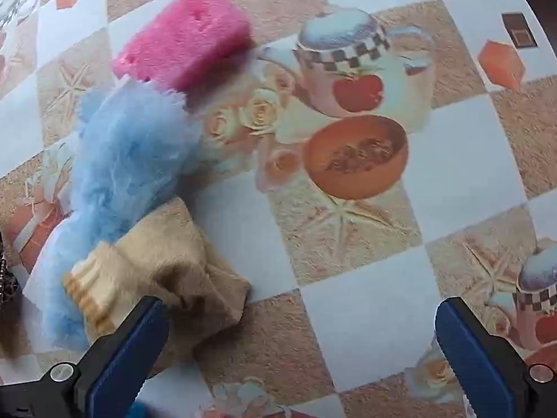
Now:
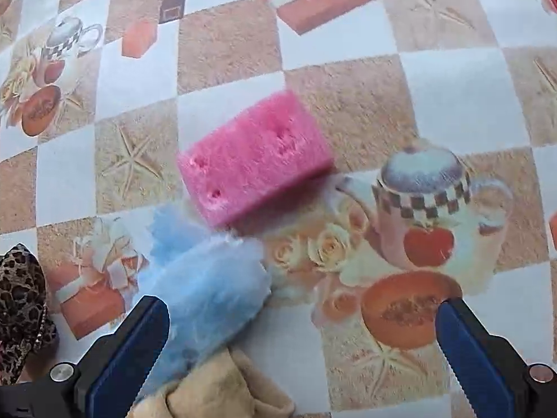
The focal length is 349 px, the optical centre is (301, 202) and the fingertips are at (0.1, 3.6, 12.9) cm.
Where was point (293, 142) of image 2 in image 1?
[210, 19]
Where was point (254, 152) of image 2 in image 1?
[176, 35]
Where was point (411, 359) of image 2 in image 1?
[369, 210]
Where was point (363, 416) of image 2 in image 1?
[335, 286]
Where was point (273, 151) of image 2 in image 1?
[193, 30]
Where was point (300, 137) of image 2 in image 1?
[216, 14]
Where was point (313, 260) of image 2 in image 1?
[247, 126]
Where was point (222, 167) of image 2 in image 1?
[149, 56]
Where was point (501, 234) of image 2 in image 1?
[429, 73]
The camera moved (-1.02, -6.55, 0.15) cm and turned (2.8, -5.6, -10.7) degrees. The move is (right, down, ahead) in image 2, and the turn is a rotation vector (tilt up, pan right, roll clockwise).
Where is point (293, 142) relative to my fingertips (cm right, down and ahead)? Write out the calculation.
Same point in image 1: (210, 19)
Lens distortion: too large to triangulate
Depth by eye ~ 17.1 cm
Right of the camera = (x - centre x) * depth / focal length = (293 - 301) * 17.1 / 349 = -0.4 cm
Down from the camera = (y - centre y) * depth / focal length = (142 - 202) * 17.1 / 349 = -2.9 cm
Offset = (right, down, depth) - fingertips = (-0.4, -2.9, 17.1) - (0.1, 3.6, 12.9) = (-0.5, -6.5, 4.2) cm
Is that point where the fingertips would close? no
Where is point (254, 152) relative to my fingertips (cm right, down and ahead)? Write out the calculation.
Same point in image 1: (176, 35)
Lens distortion: too large to triangulate
Depth by eye ~ 17.2 cm
Right of the camera = (x - centre x) * depth / focal length = (254 - 301) * 17.2 / 349 = -2.3 cm
Down from the camera = (y - centre y) * depth / focal length = (152 - 202) * 17.2 / 349 = -2.5 cm
Offset = (right, down, depth) - fingertips = (-2.3, -2.5, 17.2) - (0.1, 3.6, 12.9) = (-2.4, -6.1, 4.3) cm
Is that point where the fingertips would close? no
